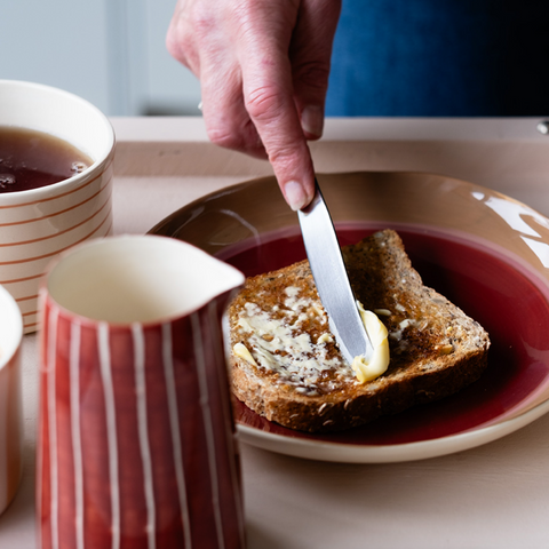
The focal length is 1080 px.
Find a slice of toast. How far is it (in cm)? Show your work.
Location: (312, 356)
Endpoints: (230, 356), (484, 331)
Size in the image = √((484 - 230)² + (356 - 331)²) = 255 px
True size ≈ 11.2 cm
Distance = focal length · true size / size in the image = 1080 · 11.2 / 255 = 47.4 cm
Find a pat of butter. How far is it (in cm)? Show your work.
Location: (379, 348)
Endpoints: (371, 380), (373, 312)
Size in the image = √((373 - 371)² + (380 - 312)²) = 68 px
True size ≈ 2.9 cm
Distance = focal length · true size / size in the image = 1080 · 2.9 / 68 = 46.1 cm
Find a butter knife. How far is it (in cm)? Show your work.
Location: (333, 278)
Endpoints: (315, 180), (356, 356)
Size in the image = √((356 - 315)² + (356 - 180)²) = 181 px
True size ≈ 8.2 cm
Distance = focal length · true size / size in the image = 1080 · 8.2 / 181 = 48.9 cm
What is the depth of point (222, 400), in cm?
35.2
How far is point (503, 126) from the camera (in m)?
0.634
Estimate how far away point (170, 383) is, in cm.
33.5
